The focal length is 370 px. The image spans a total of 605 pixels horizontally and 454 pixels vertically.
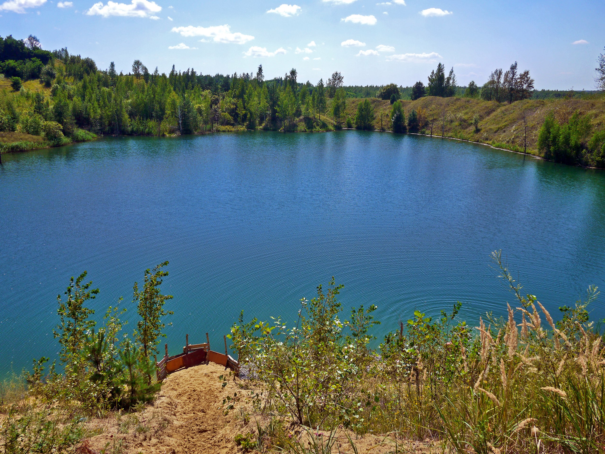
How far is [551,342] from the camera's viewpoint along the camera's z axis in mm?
5539

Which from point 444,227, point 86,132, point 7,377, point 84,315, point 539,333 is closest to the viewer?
point 539,333

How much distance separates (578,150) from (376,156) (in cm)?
3009

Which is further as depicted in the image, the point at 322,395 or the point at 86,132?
the point at 86,132

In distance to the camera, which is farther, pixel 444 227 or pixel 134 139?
pixel 134 139

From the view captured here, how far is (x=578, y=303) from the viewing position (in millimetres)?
17438

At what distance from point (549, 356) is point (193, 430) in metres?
8.59

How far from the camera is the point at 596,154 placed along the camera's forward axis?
52.4m

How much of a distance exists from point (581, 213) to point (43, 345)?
41299 millimetres

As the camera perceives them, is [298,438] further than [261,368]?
No

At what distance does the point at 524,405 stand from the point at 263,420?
224 inches

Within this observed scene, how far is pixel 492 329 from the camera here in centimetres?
1554

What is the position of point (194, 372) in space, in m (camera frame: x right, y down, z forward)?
(-4.29, 5.77, 14.50)

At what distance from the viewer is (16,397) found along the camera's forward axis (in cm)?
1205

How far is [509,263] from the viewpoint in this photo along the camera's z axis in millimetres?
23438

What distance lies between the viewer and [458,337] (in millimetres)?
7539

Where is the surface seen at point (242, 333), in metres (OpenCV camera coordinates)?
(-1.48, 2.61, 8.95)

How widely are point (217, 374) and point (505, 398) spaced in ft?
42.3

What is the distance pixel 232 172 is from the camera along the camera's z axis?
161 ft

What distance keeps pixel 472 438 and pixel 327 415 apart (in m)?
3.53

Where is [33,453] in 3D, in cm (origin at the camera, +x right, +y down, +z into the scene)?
(-428, 360, 582)

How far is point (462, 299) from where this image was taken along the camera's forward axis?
19.6 meters

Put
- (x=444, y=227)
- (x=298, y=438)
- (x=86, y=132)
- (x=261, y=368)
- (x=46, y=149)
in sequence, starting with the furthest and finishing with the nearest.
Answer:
(x=86, y=132)
(x=46, y=149)
(x=444, y=227)
(x=261, y=368)
(x=298, y=438)
